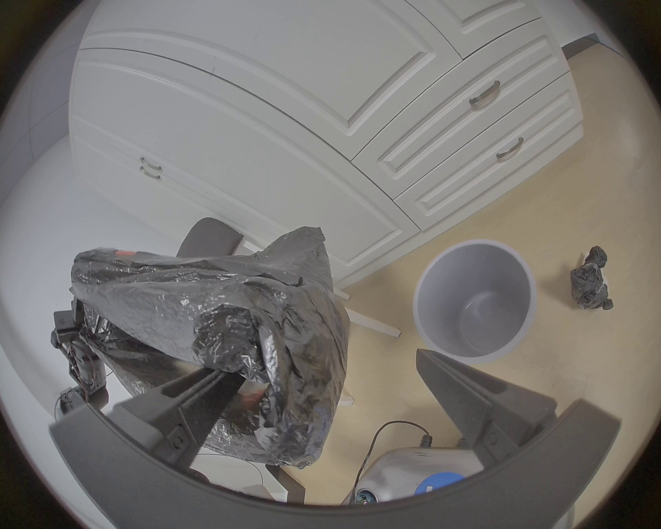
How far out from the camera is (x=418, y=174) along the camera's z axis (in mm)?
449

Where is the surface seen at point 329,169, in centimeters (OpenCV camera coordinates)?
(0.0, -27.1, 46.7)

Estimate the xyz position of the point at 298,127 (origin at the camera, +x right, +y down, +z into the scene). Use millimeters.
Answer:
(-78, -347, 377)

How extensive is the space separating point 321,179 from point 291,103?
0.224 metres

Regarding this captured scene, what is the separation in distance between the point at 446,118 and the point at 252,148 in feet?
1.701

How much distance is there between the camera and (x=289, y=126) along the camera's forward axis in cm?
37.6

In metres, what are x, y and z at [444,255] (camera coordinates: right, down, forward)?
(0.240, -0.021, 0.332)

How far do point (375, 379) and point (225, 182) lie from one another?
0.867 meters

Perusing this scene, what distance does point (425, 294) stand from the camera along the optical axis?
35.8cm

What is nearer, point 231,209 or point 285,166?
point 285,166

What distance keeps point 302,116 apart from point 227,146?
0.771 ft

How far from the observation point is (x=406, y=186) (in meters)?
0.486

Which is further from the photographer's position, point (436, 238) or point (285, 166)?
point (436, 238)

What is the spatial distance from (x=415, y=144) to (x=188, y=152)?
670 mm

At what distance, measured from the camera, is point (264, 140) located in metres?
0.404

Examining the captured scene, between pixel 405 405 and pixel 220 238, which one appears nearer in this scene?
pixel 405 405

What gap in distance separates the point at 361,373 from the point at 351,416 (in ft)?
0.596

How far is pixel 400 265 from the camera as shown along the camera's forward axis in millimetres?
738

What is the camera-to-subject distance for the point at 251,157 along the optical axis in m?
0.442

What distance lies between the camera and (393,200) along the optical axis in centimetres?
52.9

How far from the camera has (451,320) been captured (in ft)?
1.341

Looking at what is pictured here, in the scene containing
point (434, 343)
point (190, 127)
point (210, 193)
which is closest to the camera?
point (434, 343)

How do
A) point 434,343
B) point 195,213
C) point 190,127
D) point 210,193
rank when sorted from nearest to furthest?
1. point 434,343
2. point 190,127
3. point 210,193
4. point 195,213
